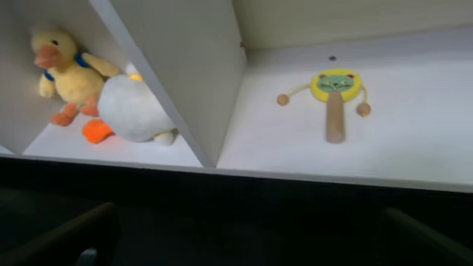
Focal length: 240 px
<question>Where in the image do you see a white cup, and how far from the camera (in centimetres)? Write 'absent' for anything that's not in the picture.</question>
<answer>absent</answer>
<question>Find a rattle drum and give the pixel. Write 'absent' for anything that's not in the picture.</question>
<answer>336,91</answer>
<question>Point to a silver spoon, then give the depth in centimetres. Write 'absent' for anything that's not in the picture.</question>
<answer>absent</answer>
